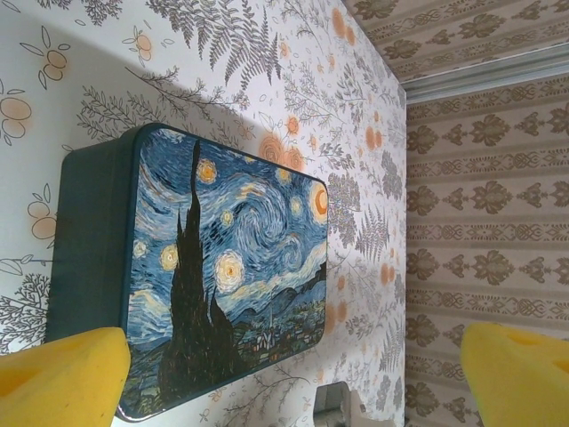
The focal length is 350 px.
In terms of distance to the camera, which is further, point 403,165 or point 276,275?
point 403,165

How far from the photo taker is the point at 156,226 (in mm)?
151

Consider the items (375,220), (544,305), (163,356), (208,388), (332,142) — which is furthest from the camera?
(544,305)

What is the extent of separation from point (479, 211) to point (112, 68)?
2.326 feet

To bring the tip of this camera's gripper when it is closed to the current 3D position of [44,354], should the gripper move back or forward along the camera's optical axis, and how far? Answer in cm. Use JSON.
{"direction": "back", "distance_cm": 1.9}

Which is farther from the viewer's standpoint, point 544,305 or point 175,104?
point 544,305

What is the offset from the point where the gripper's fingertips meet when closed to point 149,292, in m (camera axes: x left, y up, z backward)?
(0.061, 0.001, -0.054)

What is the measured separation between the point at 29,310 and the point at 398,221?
0.630 meters

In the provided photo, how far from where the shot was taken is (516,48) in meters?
0.653

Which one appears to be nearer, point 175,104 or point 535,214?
point 175,104

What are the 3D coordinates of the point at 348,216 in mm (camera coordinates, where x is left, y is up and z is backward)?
(-86, -4, -495)

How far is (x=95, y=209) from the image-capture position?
15.8cm

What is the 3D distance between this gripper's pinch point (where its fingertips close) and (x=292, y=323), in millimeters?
150

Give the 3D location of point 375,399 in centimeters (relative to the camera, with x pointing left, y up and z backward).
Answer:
(-14.5, -30.5, -56.5)

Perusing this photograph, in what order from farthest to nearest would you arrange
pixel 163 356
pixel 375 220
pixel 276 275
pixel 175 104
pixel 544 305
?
pixel 544 305
pixel 375 220
pixel 175 104
pixel 276 275
pixel 163 356

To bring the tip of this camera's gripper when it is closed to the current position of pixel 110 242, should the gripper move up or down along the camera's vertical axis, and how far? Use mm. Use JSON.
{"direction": "up", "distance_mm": 22}

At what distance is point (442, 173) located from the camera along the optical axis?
0.757 meters

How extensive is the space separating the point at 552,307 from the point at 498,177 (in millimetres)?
259

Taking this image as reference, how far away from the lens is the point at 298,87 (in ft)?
1.290

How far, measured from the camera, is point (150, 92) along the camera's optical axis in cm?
23.5

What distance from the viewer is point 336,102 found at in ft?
1.557

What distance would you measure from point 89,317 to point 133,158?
7.3cm

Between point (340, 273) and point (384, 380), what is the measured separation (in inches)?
10.64

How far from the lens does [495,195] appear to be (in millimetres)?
693

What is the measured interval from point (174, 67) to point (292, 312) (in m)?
0.195

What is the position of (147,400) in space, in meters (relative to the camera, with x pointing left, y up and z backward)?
(0.059, -0.079, -0.145)

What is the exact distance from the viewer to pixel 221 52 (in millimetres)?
293
